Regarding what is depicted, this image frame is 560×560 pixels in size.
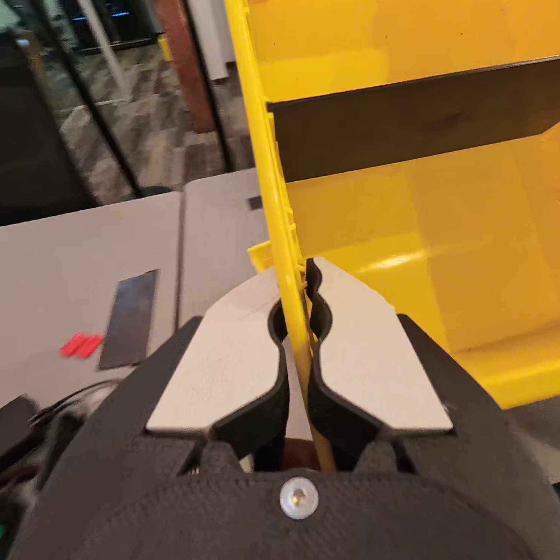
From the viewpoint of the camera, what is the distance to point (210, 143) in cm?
260.4

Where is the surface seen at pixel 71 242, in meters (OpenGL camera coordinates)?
(-0.443, 0.079, -0.693)

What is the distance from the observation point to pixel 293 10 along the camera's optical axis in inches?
7.91

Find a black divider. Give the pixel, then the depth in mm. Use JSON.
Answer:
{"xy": [449, 120], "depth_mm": 158}

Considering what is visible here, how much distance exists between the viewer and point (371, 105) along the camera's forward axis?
5.34 inches

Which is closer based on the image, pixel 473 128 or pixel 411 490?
pixel 411 490

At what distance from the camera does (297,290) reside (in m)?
0.101

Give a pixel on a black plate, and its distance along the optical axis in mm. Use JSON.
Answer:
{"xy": [128, 320], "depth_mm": 519}

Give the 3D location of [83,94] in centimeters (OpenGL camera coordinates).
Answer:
(-90.2, 85.7, -151.0)

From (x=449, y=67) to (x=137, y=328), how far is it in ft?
1.671

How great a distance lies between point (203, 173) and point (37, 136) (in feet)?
4.777

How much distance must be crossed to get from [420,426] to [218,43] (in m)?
4.370

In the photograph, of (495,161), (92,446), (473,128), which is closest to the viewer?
(92,446)

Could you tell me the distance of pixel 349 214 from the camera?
7.44 inches

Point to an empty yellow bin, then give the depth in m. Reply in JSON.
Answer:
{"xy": [488, 277], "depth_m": 0.186}

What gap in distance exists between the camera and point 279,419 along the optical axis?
0.235 ft

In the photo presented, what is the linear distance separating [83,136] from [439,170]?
3.673 meters

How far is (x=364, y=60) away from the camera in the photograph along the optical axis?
200mm

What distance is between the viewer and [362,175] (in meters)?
0.191
